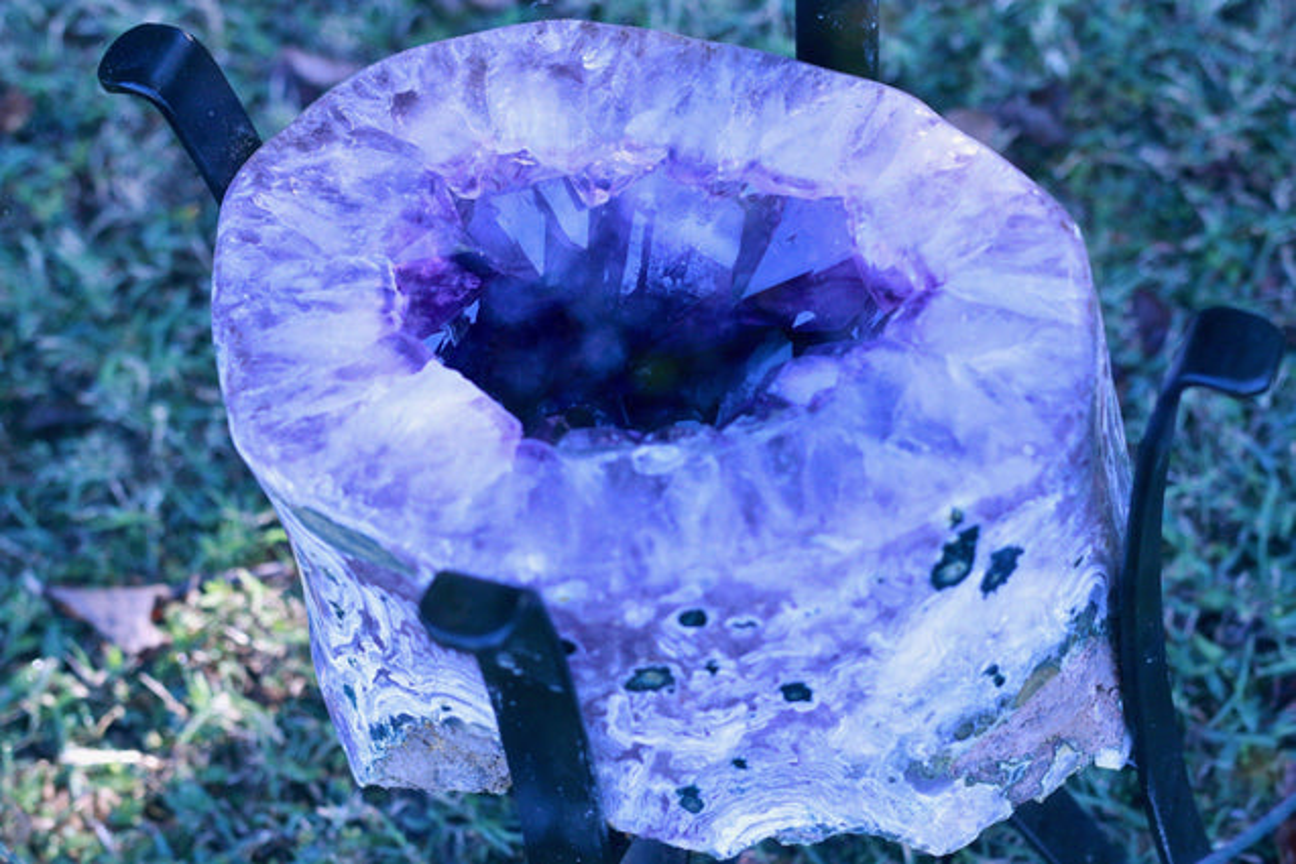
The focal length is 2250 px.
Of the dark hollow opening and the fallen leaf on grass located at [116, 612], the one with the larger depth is the fallen leaf on grass.
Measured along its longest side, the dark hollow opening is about 14.4 centimeters.
